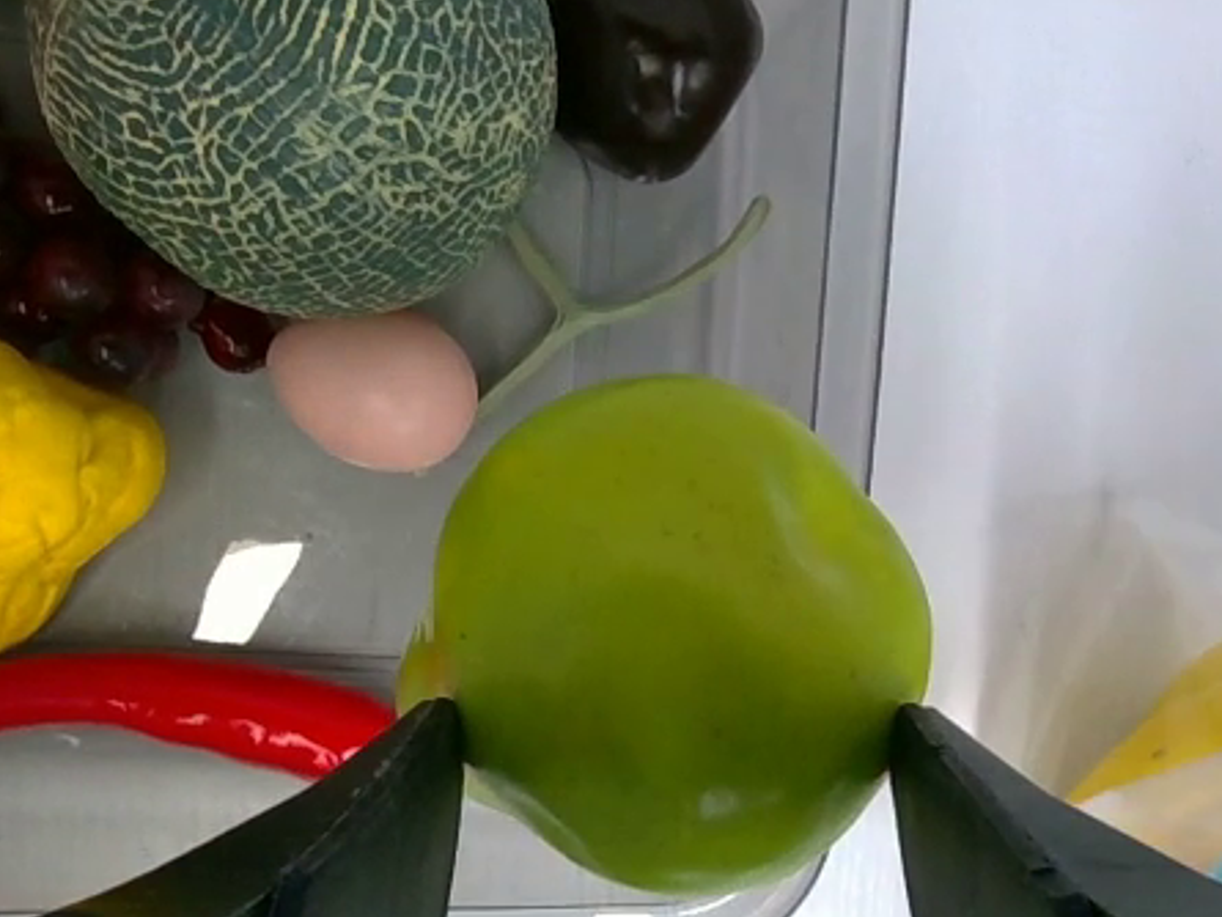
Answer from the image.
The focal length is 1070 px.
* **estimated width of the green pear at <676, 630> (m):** 0.070
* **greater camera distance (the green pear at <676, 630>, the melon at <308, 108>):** melon
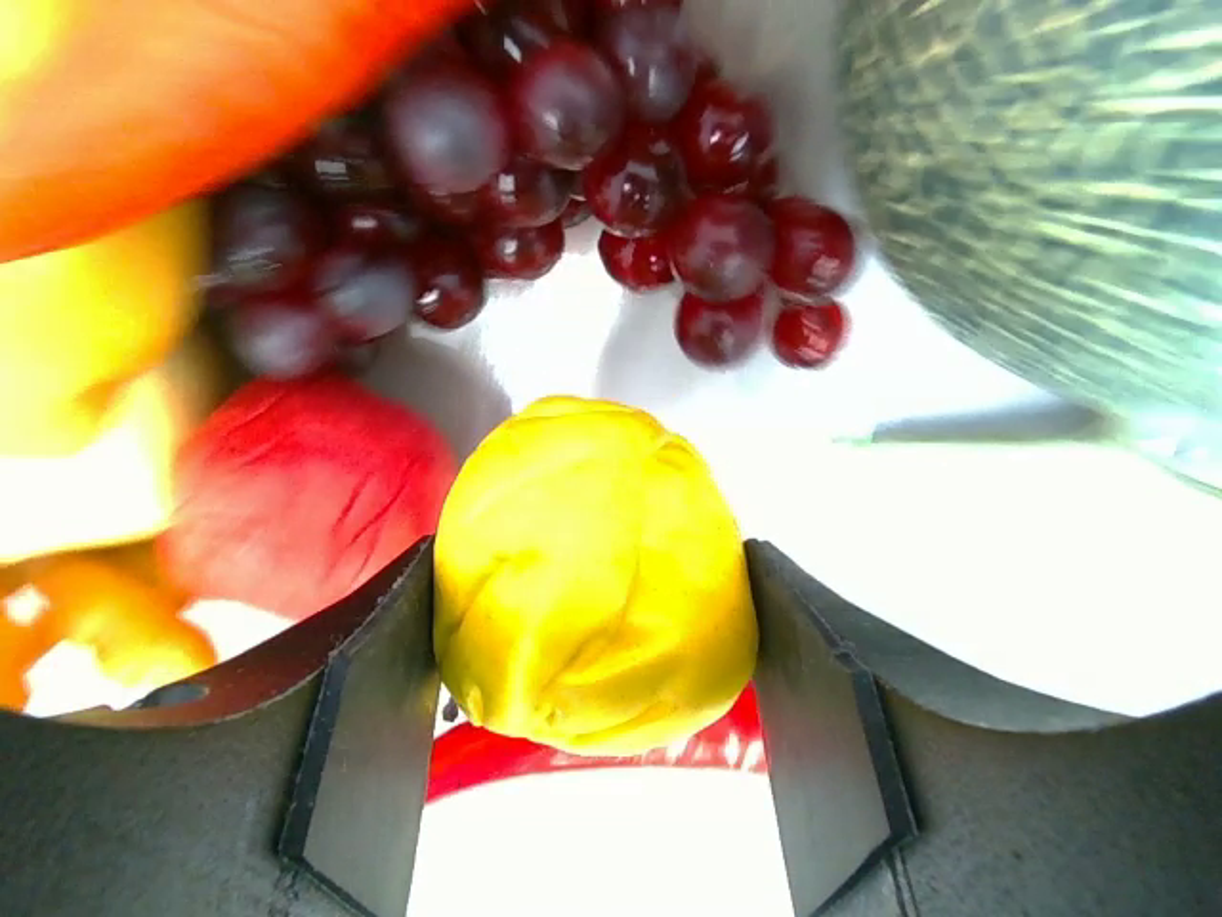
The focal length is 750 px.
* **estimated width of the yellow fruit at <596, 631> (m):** 0.053
